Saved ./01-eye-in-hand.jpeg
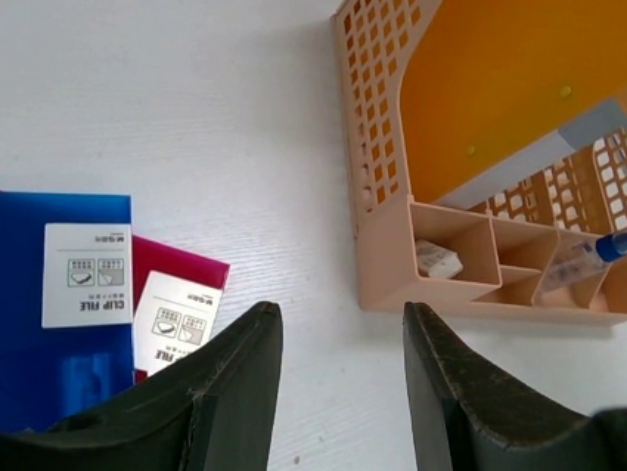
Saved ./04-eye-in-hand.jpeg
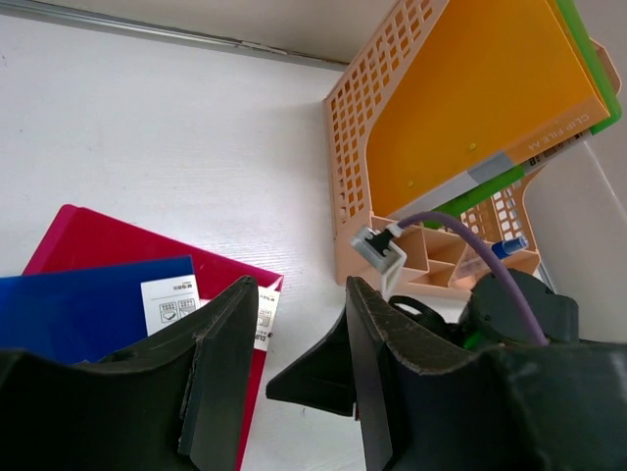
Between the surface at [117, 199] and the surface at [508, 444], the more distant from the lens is the surface at [117, 199].
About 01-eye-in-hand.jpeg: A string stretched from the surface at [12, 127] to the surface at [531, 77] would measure 36.1 cm.
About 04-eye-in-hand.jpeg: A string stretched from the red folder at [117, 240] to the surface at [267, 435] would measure 24.8 cm.
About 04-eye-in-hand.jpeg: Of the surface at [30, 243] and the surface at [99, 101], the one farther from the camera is the surface at [99, 101].
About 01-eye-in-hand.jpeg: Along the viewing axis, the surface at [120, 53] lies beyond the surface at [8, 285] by 11.3 cm.
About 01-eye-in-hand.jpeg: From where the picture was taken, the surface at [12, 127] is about 42.4 cm away.
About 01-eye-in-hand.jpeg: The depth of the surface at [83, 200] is 40.7 cm.
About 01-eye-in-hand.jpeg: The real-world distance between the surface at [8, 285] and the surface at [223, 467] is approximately 33.0 cm.
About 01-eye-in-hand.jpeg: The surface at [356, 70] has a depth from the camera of 54.6 cm.
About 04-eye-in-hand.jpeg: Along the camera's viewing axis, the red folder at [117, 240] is 38.0 cm out.
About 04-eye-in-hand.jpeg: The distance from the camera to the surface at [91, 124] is 41.9 cm.
